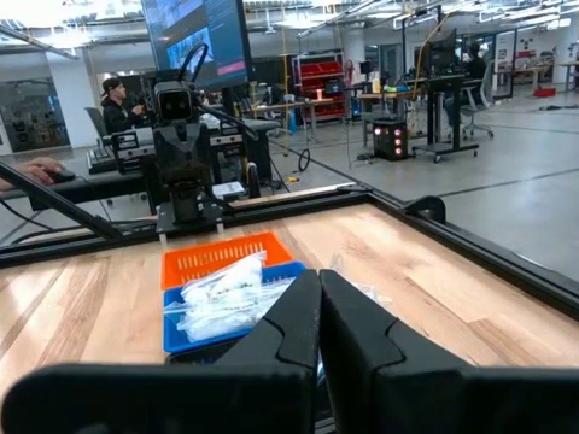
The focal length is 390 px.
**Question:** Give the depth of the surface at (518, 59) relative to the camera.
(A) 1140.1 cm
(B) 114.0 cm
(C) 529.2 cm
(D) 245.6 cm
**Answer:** C

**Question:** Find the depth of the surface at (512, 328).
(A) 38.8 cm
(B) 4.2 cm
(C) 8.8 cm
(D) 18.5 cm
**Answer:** A

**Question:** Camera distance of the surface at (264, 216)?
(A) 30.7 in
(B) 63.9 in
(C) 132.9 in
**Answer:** A

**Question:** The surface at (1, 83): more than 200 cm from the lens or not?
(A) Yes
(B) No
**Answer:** A

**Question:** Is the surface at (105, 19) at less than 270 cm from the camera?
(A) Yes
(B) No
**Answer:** B

